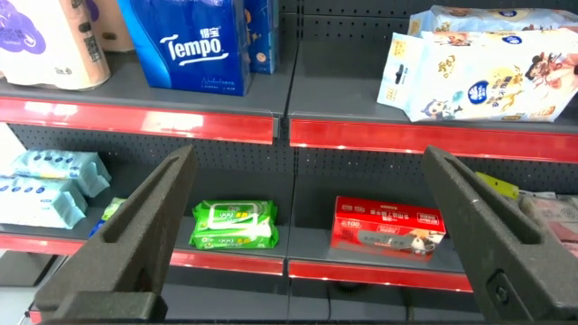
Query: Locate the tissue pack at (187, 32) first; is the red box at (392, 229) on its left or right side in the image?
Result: Right.
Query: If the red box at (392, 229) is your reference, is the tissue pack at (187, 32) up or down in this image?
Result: Up.
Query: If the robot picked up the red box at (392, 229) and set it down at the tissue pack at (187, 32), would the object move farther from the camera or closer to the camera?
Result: Closer.
